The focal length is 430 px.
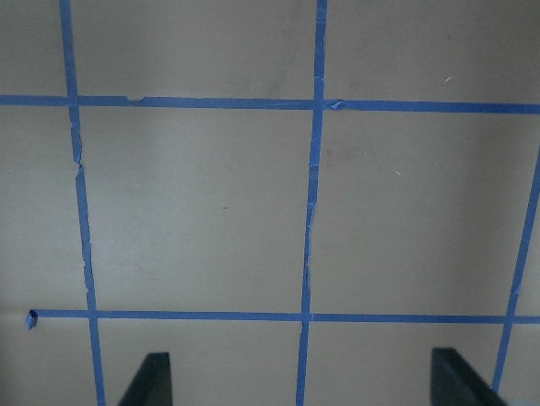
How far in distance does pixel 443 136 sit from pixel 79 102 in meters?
0.368

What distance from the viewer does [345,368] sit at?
20.09 inches

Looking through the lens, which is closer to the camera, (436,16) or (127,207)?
(436,16)

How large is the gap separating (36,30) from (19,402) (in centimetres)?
43.2

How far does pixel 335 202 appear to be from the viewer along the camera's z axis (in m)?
0.456

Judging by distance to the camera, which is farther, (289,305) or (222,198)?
(289,305)

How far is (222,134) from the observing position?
43.5 centimetres

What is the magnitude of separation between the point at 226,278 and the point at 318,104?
8.34 inches

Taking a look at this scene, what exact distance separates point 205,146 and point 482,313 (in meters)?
0.366

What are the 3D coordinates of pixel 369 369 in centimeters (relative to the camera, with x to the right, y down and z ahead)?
(11.9, 19.9, 51.1)

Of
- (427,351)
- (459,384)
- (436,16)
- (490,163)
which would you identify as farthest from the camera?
(427,351)

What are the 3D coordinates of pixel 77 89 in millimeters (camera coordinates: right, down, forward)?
(-190, -112, 421)

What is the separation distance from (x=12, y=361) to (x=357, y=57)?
0.517 metres

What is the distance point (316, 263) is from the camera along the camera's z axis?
1.555 feet

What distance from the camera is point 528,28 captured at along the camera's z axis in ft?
1.354

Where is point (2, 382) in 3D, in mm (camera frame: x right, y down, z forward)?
(-324, 217, 509)

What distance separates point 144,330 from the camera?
49.3 cm

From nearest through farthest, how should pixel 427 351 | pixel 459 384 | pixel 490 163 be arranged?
pixel 459 384
pixel 490 163
pixel 427 351

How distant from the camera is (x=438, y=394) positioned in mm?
138

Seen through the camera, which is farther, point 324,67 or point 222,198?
point 222,198

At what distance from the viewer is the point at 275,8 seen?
404 mm

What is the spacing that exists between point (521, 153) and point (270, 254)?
282 millimetres

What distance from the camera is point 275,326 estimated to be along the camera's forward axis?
0.494 metres
